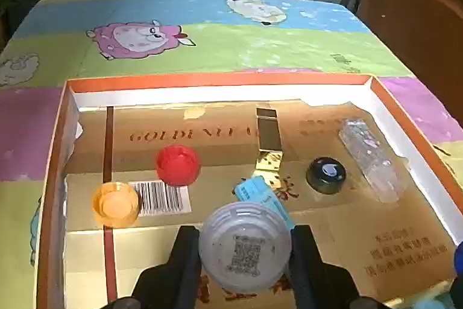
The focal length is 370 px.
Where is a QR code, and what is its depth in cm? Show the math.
Pixel: (245, 256)
Endpoints: (242, 274), (248, 236)
Span in pixels = √((248 - 242)² + (274 - 236)²) = 38 px
True span ≈ 1.3 cm
Depth = focal length × true span / span in pixels = 370 × 1.3 / 38 = 12.7 cm
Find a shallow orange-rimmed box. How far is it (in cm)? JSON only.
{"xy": [91, 265], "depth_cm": 20.1}
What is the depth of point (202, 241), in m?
0.117
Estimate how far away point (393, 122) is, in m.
0.337
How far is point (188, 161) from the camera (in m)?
0.257
